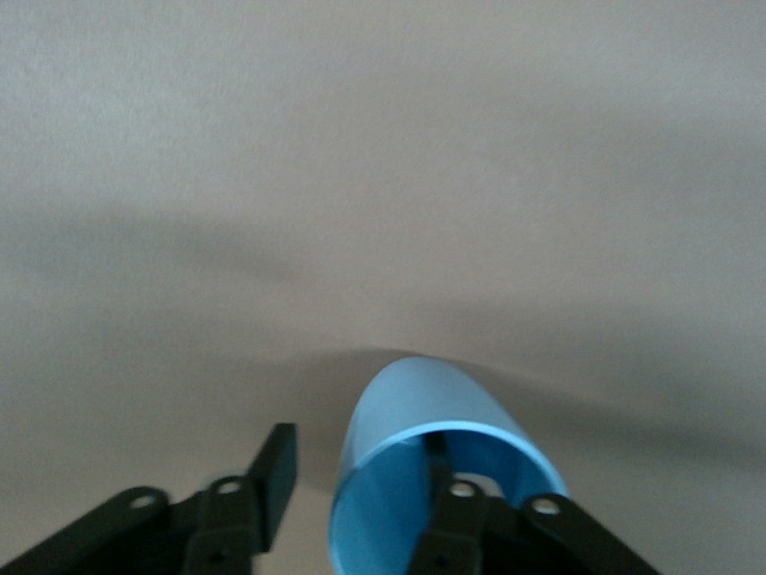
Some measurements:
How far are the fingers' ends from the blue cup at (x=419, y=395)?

3.4cm away.

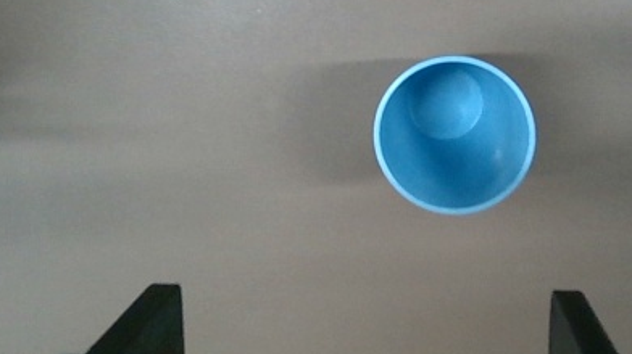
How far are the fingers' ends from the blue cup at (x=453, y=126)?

25.3cm away.

